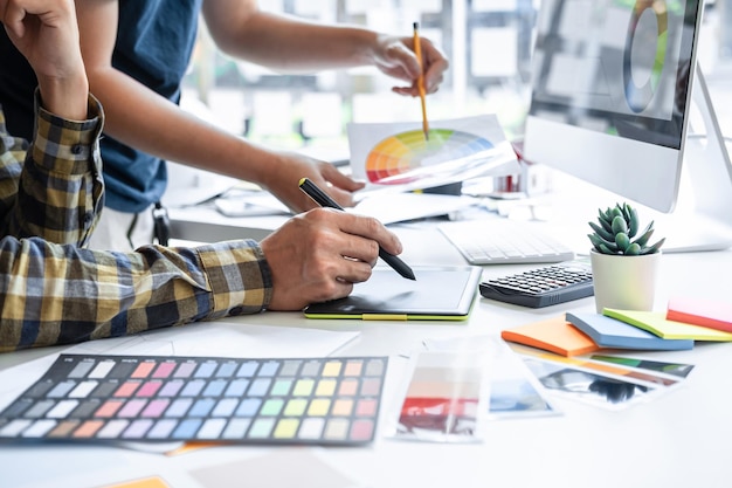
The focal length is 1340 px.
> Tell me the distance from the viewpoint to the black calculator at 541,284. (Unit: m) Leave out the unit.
1.564
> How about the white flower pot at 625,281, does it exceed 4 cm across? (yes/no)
Yes.
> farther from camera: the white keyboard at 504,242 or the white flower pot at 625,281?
white keyboard
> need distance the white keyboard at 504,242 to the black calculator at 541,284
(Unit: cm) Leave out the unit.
27.6
